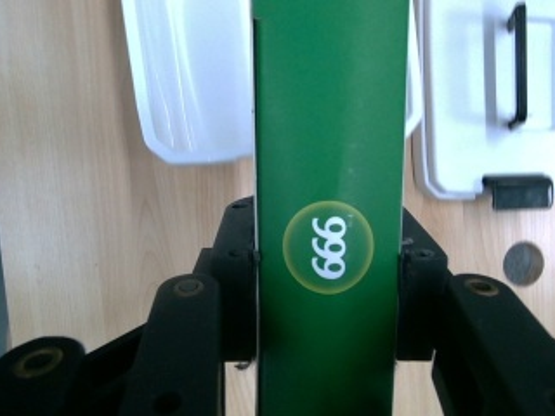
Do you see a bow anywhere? no
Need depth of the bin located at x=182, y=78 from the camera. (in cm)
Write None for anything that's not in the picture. 34.5
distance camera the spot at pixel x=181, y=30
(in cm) 34.3
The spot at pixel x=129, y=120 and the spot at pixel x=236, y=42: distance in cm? 12.2
